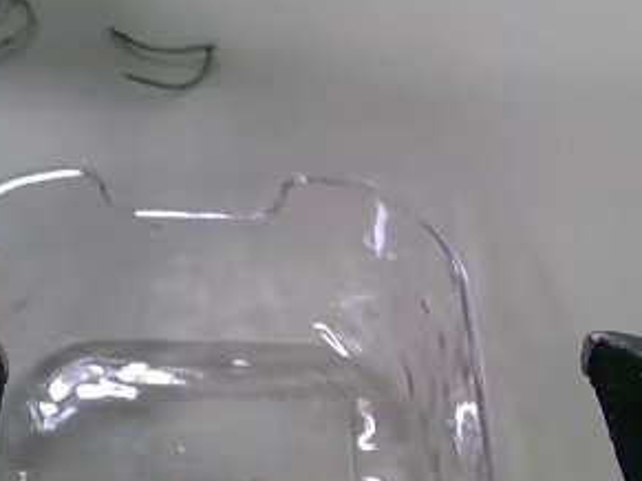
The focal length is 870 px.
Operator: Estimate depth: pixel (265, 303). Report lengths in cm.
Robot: approx. 30.8 centimeters
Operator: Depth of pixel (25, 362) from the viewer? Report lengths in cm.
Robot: approx. 28.5 centimeters
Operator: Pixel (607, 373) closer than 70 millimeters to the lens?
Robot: no
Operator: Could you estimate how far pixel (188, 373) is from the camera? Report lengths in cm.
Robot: approx. 28.9 centimeters
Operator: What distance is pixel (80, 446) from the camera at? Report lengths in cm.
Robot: approx. 27.0 centimeters
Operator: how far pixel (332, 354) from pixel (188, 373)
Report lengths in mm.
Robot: approx. 49 millimeters
